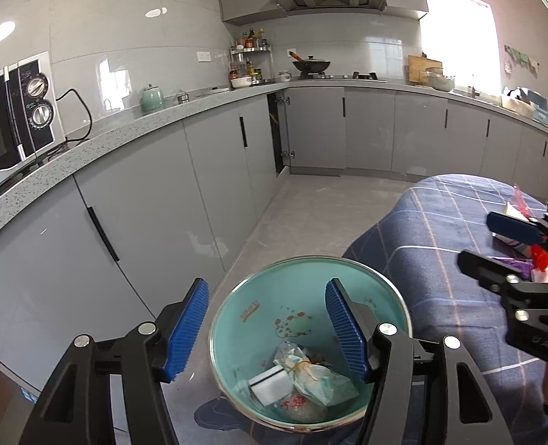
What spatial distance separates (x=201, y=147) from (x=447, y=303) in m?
0.796

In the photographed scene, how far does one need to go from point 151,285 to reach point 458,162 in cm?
215.8

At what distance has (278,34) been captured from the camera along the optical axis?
5.806 feet

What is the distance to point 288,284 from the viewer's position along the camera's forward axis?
0.334 m

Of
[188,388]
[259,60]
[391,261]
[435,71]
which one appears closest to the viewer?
[391,261]

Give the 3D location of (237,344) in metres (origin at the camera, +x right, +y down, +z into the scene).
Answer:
(-0.047, 0.159, 0.279)

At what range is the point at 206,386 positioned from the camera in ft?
2.096

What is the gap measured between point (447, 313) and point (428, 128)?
178.0 cm

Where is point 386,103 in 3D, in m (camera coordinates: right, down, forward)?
(0.826, -0.872, 1.440)

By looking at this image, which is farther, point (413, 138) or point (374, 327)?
point (413, 138)

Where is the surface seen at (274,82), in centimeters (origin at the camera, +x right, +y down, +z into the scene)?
(1.1, -128.2, 190.9)

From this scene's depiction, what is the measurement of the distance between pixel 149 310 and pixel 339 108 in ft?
5.614

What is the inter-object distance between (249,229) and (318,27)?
1.985 metres

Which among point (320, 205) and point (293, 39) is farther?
point (293, 39)

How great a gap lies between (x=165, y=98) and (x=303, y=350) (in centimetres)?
142.7

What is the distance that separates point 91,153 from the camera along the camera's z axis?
0.357 m

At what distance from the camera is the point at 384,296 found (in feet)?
0.857

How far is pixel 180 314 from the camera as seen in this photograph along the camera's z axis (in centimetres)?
8.5

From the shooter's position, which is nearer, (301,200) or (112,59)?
(112,59)

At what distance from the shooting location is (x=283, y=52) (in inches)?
73.79

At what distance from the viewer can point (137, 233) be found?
0.537 meters

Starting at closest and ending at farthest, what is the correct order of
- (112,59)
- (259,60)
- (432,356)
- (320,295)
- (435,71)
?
1. (432,356)
2. (320,295)
3. (112,59)
4. (435,71)
5. (259,60)

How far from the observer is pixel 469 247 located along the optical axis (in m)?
0.271
